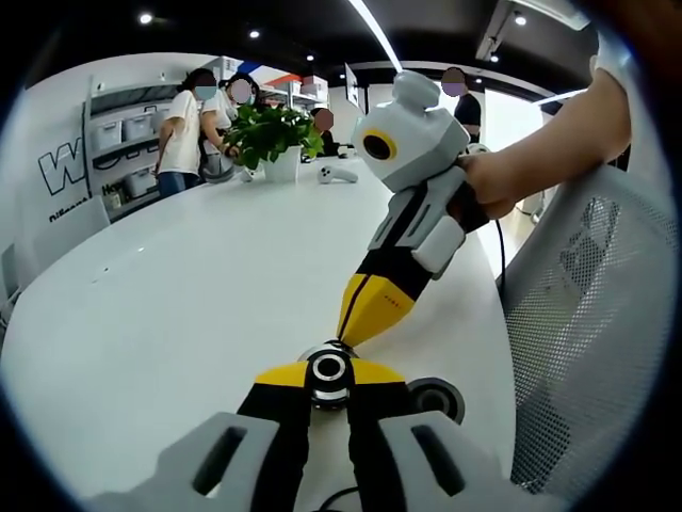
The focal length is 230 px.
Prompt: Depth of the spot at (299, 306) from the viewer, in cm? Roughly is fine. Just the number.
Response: 20

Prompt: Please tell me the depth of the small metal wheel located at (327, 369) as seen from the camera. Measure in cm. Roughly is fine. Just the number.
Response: 12

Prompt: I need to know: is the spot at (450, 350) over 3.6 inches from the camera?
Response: yes

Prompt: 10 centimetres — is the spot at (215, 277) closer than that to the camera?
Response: no

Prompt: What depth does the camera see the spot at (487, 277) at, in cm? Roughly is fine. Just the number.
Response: 22

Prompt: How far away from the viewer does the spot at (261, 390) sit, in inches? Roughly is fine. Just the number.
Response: 3

